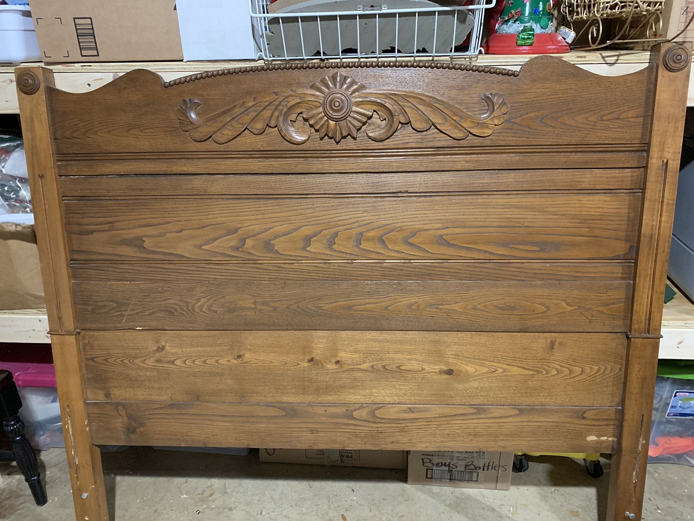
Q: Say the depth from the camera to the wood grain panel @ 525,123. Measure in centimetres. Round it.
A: ~158cm.
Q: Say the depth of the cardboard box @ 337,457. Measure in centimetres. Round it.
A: ~218cm.
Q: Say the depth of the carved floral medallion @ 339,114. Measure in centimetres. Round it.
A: ~159cm.
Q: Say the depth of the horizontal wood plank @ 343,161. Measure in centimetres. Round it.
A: ~162cm.
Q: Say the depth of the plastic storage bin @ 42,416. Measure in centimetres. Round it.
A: ~222cm.
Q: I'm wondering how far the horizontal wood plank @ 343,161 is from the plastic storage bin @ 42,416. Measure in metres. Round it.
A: ~1.26m.
